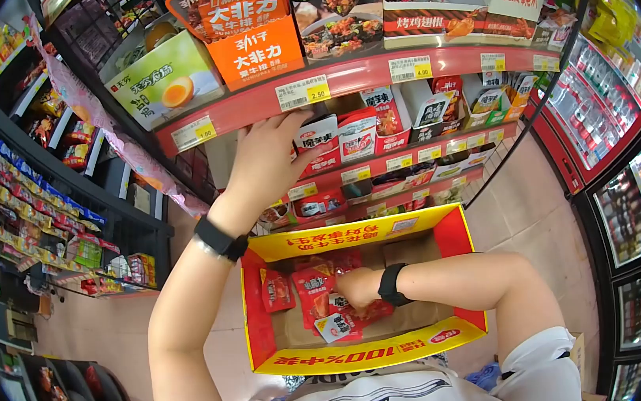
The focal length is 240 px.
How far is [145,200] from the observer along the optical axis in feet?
3.754

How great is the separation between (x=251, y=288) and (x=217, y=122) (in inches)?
9.28

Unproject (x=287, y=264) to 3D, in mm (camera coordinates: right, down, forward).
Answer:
(-70, 136, 501)

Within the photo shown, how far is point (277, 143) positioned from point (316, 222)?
0.465 meters

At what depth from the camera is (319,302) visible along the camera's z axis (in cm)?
47.2

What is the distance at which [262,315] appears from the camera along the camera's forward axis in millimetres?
336

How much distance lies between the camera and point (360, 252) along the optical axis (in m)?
0.518

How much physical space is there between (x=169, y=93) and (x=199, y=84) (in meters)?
0.039

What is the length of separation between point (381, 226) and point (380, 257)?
0.549 feet

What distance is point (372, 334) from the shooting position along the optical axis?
0.443 metres

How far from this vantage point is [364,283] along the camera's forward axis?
13.71 inches

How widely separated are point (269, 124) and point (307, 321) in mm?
396

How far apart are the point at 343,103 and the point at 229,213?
0.411 metres

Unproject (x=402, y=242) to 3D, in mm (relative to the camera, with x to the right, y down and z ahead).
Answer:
(182, 92, 509)

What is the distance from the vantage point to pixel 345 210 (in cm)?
68.8

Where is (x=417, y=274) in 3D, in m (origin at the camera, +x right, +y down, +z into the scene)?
(0.125, 0.095, 0.284)

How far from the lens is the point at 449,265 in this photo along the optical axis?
0.891 ft

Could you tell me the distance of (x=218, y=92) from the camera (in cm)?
24.4
